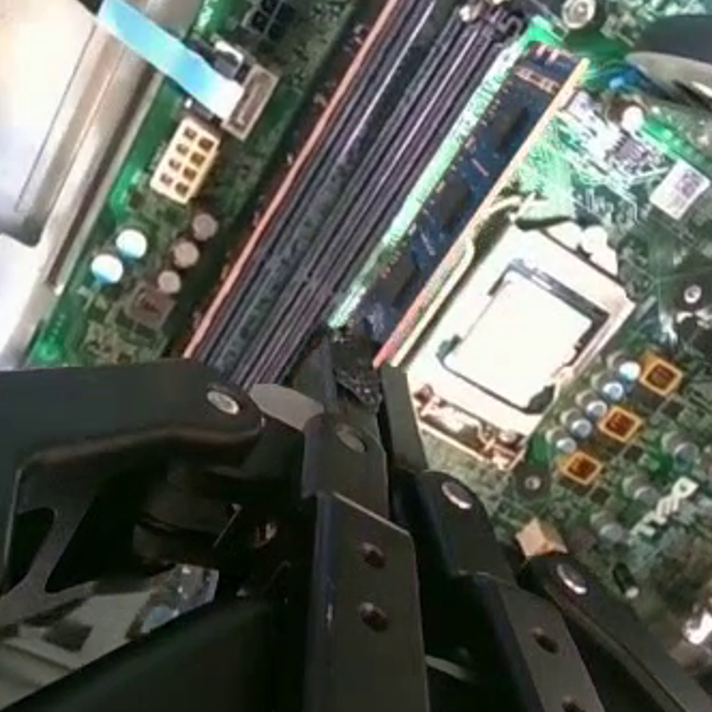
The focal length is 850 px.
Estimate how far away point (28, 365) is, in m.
0.245
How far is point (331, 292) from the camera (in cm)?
23.2
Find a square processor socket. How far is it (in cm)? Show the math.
Pixel: (532, 312)
Edge pixels: (438, 435), (577, 255)
Apparent size = √((577 - 438)² + (435 - 255)²) = 227 px
Actual size ≈ 6.6 cm
Distance from the camera = focal length · actual size / apparent size = 850 · 6.6 / 227 = 24.7 cm
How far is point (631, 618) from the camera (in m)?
0.114
